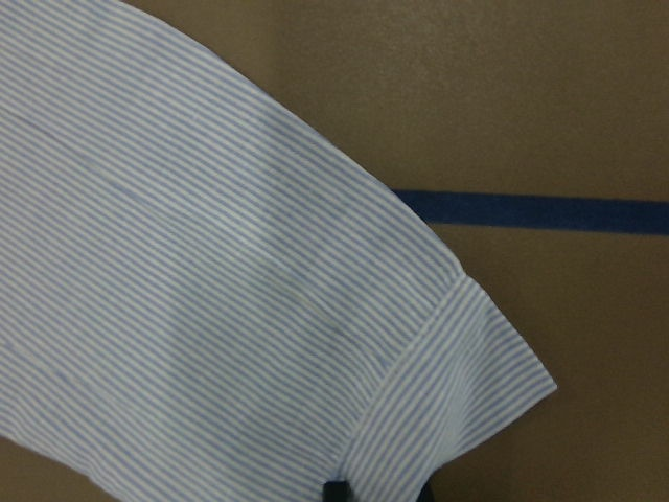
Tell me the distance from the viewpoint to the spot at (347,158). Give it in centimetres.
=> approximately 15 cm
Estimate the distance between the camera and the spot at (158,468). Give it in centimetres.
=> approximately 16 cm
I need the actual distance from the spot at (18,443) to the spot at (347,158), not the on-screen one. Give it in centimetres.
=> approximately 15 cm
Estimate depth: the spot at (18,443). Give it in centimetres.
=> approximately 17 cm
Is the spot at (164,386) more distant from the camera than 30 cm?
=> no
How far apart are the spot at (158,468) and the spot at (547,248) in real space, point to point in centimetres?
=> approximately 14 cm
